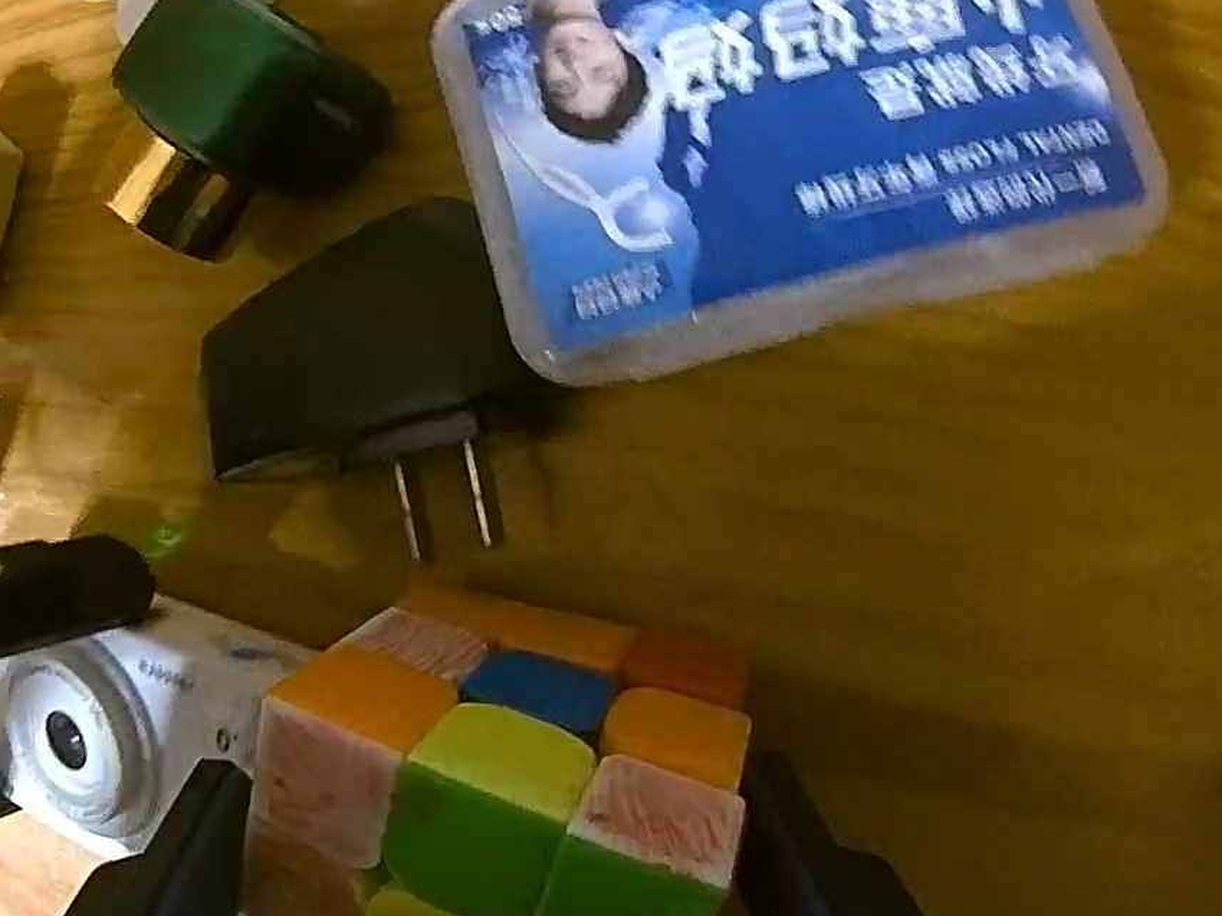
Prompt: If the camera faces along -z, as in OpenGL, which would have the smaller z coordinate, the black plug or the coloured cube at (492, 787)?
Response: the black plug

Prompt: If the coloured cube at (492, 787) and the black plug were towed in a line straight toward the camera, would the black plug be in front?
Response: no

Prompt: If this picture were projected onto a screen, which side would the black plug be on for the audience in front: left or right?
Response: left

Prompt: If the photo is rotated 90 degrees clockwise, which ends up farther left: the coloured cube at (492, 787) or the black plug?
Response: the coloured cube

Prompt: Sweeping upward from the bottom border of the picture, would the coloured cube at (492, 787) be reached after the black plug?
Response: no

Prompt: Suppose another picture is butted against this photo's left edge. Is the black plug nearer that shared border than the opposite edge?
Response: yes

